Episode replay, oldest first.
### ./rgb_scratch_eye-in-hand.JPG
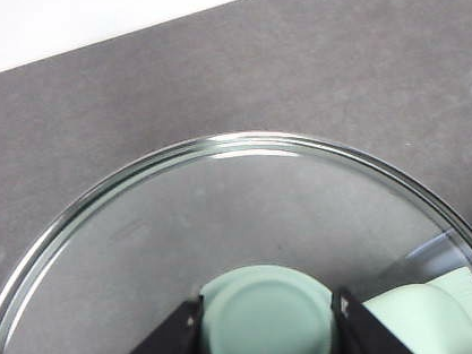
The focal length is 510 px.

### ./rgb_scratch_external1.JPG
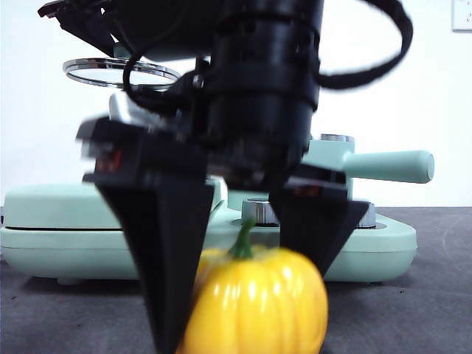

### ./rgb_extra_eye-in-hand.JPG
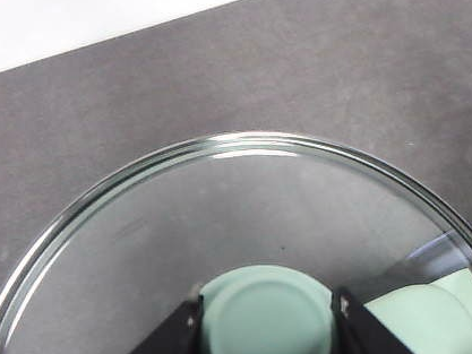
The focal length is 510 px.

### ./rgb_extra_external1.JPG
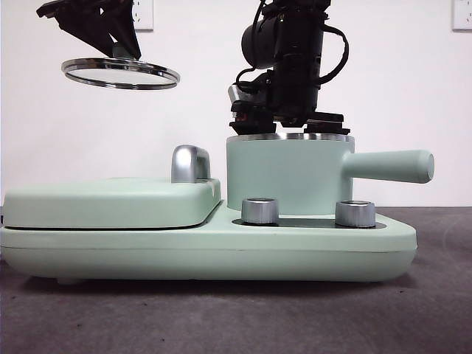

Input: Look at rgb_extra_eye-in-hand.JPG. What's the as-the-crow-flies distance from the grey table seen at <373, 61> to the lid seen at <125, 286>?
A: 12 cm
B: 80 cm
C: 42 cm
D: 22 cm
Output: C
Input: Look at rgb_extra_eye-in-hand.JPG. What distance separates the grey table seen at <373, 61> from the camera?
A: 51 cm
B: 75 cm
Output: A
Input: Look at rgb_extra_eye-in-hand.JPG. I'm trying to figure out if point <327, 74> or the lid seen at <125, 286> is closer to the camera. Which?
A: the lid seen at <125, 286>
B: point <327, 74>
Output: A
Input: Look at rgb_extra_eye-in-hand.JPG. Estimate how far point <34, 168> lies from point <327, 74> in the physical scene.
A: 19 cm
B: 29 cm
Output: B
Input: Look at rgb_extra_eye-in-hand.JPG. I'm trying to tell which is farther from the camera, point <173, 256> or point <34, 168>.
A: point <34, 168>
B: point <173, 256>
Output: A
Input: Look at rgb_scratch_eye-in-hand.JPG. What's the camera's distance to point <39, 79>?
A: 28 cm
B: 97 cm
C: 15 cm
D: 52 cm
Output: D
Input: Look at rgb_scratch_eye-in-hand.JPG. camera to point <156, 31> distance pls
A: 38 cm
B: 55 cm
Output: B
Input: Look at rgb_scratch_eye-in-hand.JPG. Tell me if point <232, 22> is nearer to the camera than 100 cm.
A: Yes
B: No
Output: A
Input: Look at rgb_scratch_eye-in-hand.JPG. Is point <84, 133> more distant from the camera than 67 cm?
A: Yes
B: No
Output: B
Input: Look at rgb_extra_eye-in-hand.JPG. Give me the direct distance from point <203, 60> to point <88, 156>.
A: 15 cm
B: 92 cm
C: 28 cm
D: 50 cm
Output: A
